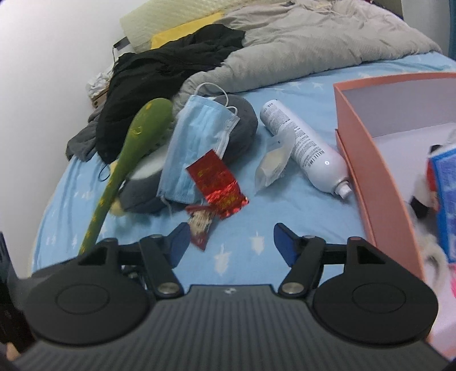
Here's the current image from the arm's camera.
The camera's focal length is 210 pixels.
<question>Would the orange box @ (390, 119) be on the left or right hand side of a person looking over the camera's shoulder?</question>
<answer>right</answer>
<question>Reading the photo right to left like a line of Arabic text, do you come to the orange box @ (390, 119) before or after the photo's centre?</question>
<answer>before</answer>
